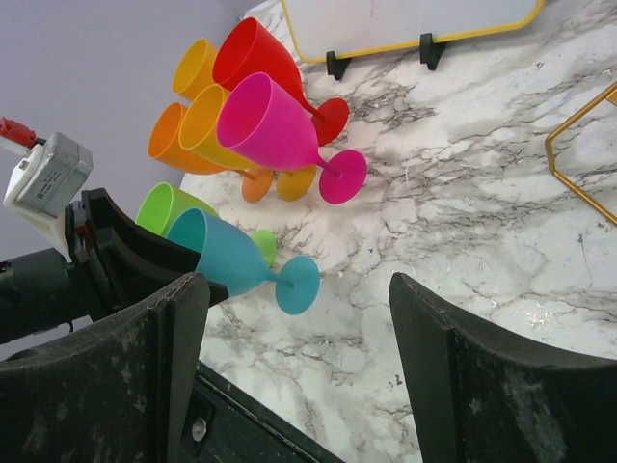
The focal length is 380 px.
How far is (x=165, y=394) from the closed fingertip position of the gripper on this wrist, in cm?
6.1

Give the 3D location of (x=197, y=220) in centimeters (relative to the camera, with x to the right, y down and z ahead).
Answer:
(-11.8, -1.4, 38.9)

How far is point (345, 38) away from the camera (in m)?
0.50

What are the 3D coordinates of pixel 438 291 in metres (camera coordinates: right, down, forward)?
(0.120, 0.054, 0.357)

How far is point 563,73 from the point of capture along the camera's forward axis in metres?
0.34

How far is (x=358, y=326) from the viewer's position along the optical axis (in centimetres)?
40.3

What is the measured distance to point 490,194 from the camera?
35.3 cm

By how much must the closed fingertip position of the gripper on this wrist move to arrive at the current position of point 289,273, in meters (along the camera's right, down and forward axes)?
(-0.023, 0.032, 0.346)

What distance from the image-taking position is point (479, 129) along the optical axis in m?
0.38

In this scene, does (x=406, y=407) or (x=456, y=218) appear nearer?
(x=406, y=407)

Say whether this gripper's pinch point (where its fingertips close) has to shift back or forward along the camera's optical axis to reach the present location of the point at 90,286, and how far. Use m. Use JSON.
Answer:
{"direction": "forward", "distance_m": 0.105}

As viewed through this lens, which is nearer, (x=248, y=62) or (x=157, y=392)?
(x=157, y=392)

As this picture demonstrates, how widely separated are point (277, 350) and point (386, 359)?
154mm

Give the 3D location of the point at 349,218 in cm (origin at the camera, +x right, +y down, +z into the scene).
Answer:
(4.6, -1.9, 45.8)

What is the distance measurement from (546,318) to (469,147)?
18.0 centimetres

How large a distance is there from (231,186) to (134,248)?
0.35 metres

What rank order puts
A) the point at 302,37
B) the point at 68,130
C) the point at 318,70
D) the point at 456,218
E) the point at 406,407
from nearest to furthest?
the point at 406,407 → the point at 456,218 → the point at 302,37 → the point at 318,70 → the point at 68,130

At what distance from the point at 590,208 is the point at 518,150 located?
82mm

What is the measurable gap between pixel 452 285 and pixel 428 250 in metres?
0.04

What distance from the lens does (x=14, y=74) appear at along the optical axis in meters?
0.62

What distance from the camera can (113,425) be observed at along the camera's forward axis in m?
0.08

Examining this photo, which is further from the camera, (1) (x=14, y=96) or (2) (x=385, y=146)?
(1) (x=14, y=96)

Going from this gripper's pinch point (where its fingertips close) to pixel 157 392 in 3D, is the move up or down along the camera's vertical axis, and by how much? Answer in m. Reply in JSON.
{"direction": "down", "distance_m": 0.023}

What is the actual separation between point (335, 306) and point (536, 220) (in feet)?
0.72

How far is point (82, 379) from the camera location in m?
0.07

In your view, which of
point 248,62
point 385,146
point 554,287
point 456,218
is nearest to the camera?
point 554,287

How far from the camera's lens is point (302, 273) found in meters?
0.48
